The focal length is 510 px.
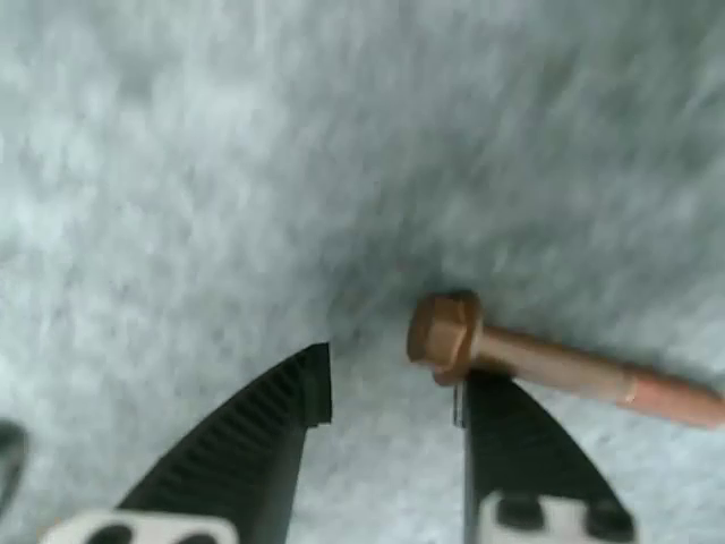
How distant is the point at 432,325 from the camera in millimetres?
107

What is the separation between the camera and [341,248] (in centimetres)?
10.9

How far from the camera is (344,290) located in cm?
11.5

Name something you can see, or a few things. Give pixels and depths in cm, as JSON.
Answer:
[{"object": "copper bolt", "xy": [532, 363], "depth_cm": 11.2}]

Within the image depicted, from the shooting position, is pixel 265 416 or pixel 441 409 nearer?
pixel 265 416

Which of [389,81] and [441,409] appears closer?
[389,81]

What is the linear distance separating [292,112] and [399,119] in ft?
0.07

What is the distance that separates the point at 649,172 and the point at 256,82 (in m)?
0.07

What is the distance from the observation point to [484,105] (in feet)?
0.30

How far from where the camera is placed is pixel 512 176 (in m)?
0.10

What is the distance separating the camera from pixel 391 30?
8.6cm

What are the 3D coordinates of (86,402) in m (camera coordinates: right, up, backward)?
(-0.078, -0.037, -0.147)

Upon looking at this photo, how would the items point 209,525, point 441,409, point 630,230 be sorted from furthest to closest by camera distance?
point 441,409 > point 630,230 > point 209,525

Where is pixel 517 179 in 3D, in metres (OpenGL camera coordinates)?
(0.030, 0.018, -0.097)

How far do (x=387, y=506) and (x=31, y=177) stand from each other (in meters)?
0.13

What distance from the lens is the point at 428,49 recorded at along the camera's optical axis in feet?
0.28

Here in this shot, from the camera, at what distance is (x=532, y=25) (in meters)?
0.08
